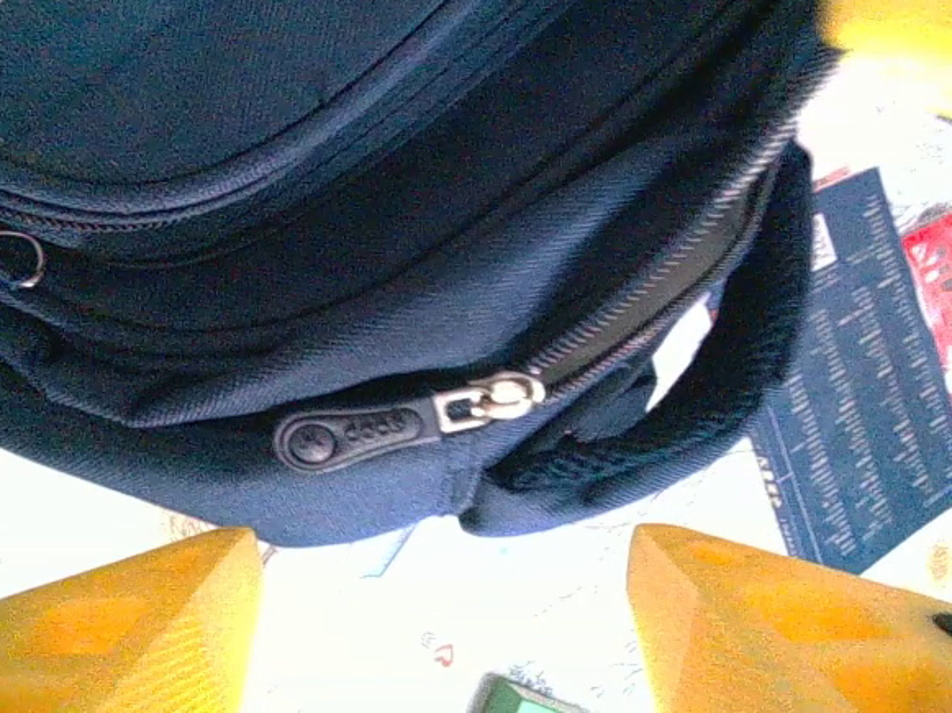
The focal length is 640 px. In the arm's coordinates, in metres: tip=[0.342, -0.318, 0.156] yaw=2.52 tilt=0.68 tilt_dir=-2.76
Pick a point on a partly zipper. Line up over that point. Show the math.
Partly zipper: at (317, 441)
Spot straight below the gripper: (363, 506)
Error right in the picture ≈ -0.013 m
Error up in the picture ≈ 0.015 m
Picture right, in the arm's axes = (cos(yaw), sin(yaw)) = (cos(2.52), sin(2.52)) = (-0.813, 0.582)
Picture up, in the arm's axes = (-sin(yaw), cos(yaw)) = (-0.582, -0.813)
Move = error right × picture right + error up × picture up = -0.013 × (-0.813, 0.582) + 0.015 × (-0.582, -0.813) = (0.002, -0.020) m
Target = tip + move = (0.342, -0.318) + (0.002, -0.020) = (0.344, -0.338) m
Length of the move = √(0.002² + (-0.020)²) = 0.02010 m
Lined up already (within 0.02 m)? 0.02010 ≥ 0.02, so no
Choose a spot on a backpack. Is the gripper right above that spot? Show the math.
Backpack: at (313, 236)
Spot straight below the gripper: (363, 506)
Error right in the picture ≈ -0.013 m
Error up in the picture ≈ 0.055 m
Picture right, in the arm's axes = (cos(yaw), sin(yaw)) = (cos(2.52), sin(2.52)) = (-0.813, 0.582)
Picture up, in the arm's axes = (-sin(yaw), cos(yaw)) = (-0.582, -0.813)
Move = error right × picture right + error up × picture up = -0.013 × (-0.813, 0.582) + 0.055 × (-0.582, -0.813) = (-0.021, -0.052) m
Target = tip + move = (0.342, -0.318) + (-0.021, -0.052) = (0.321, -0.370) m
Length of the move = √((-0.021)² + (-0.052)²) = 0.056 m
Lined up (within 0.02 m)? 0.056 ≥ 0.02, so no
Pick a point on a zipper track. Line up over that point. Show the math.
Zipper track: at (749, 164)
Spot straight below the gripper: (363, 506)
Error right in the picture ≈ 0.045 m
Error up in the picture ≈ 0.058 m
Picture right, in the arm's axes = (cos(yaw), sin(yaw)) = (cos(2.52), sin(2.52)) = (-0.813, 0.582)
Picture up, in the arm's axes = (-sin(yaw), cos(yaw)) = (-0.582, -0.813)
Move = error right × picture right + error up × picture up = 0.045 × (-0.813, 0.582) + 0.058 × (-0.582, -0.813) = (-0.070, -0.021) m
Target = tip + move = (0.342, -0.318) + (-0.070, -0.021) = (0.272, -0.339) m
Length of the move = √((-0.070)² + (-0.021)²) = 0.073 m
Lined up already (within 0.02 m)? 0.073 ≥ 0.02, so no
